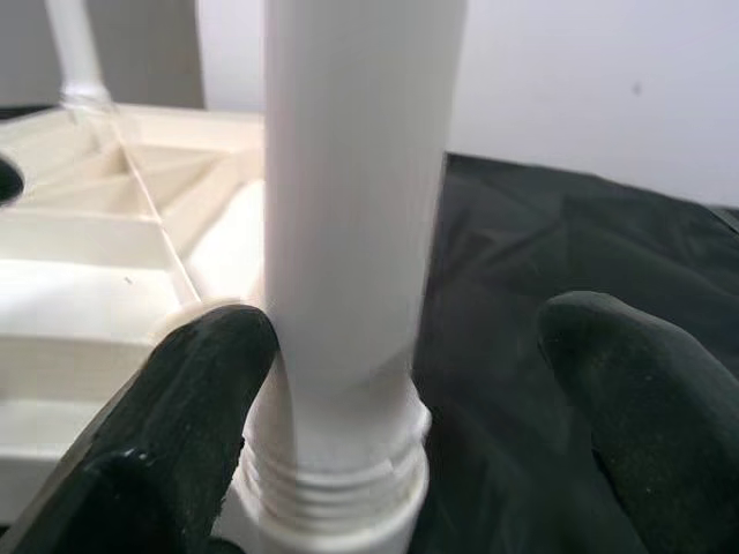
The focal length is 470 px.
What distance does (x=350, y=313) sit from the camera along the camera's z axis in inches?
3.64

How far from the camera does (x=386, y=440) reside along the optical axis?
0.350ft

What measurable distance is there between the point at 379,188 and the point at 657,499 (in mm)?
63

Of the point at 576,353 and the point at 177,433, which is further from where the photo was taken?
the point at 576,353

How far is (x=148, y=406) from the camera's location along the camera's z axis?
0.199 feet

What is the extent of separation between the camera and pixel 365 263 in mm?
89

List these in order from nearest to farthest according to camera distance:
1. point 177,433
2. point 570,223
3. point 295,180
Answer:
point 177,433
point 295,180
point 570,223

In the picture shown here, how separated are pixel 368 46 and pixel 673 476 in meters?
0.08

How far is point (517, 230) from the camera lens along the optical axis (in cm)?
37.2

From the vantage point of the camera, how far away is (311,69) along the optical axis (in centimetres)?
7.6

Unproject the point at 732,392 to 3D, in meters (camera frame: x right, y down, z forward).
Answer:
(0.049, 0.016, 0.062)

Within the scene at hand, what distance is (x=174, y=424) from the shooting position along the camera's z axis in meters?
0.06

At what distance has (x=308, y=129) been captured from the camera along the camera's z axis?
0.08m

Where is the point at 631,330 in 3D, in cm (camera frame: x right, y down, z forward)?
(4.3, 1.0, 7.5)

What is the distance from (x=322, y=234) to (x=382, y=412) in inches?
1.71

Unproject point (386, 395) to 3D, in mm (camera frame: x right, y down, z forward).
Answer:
(4, 28, 103)

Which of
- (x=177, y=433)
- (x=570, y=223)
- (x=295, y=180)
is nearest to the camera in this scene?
(x=177, y=433)

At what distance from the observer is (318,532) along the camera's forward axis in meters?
0.10

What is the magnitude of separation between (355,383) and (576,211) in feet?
1.22

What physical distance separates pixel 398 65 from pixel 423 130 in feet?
0.04

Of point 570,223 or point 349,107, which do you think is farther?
point 570,223

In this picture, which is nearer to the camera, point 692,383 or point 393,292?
point 692,383
